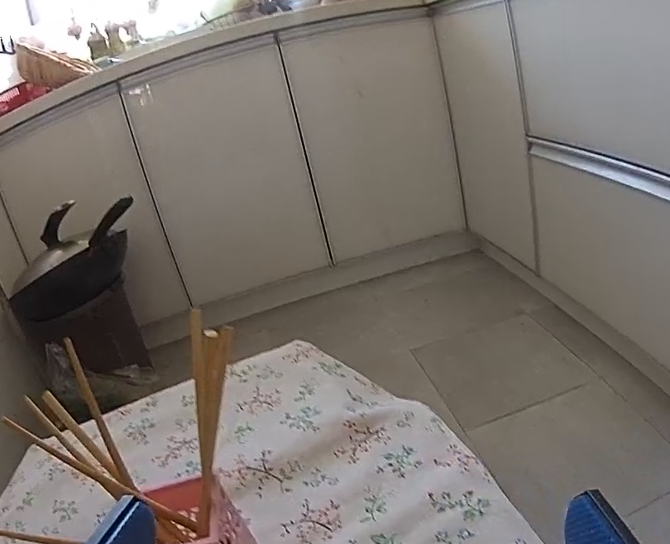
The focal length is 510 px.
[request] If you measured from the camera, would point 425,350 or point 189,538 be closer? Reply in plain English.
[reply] Point 189,538 is nearer the lens.
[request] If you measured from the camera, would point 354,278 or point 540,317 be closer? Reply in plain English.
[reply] Point 540,317 is nearer the lens.
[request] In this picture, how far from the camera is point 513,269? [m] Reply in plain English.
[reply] Looks like 1.31 m.
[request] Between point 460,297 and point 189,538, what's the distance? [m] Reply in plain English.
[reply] Straight line: 1.05 m.
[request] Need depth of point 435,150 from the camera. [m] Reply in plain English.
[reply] 1.35 m.
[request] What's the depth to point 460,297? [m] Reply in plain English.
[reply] Estimated at 1.29 m.
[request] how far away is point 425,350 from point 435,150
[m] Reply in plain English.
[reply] I'd say 0.57 m.
